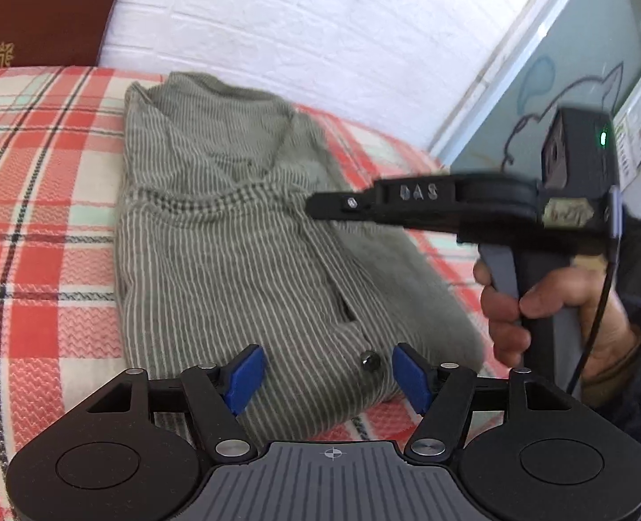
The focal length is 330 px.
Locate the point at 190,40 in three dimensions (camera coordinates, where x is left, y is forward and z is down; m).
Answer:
(0.218, 0.435, -0.367)

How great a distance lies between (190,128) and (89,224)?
184mm

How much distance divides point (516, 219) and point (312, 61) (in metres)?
0.562

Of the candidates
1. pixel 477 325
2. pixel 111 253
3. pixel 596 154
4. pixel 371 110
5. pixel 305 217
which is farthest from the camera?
pixel 371 110

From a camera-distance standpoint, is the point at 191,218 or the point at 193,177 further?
the point at 193,177

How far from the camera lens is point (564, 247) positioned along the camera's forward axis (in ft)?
0.453

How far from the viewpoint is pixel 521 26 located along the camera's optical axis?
22.68 inches

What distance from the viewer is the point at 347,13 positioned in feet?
1.613

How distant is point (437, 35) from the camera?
0.577 metres

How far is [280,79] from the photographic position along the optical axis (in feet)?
1.834

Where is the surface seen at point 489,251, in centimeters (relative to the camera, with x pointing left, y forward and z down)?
(-9.6, 17.2, -0.6)

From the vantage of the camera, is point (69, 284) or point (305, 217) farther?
point (305, 217)

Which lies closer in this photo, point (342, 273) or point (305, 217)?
point (342, 273)

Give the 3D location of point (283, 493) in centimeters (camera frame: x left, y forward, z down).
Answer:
(0.7, 4.7, 4.0)

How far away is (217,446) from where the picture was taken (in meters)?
0.060

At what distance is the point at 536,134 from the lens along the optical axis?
0.913 metres

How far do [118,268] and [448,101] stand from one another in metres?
0.822

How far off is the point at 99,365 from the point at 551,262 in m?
0.250

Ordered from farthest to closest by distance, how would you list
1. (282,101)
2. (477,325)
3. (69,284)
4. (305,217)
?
(282,101) > (477,325) > (305,217) > (69,284)

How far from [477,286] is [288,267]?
293 mm

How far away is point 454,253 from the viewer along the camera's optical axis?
17.19 inches

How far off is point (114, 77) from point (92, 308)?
0.389 m

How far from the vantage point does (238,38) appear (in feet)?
1.532
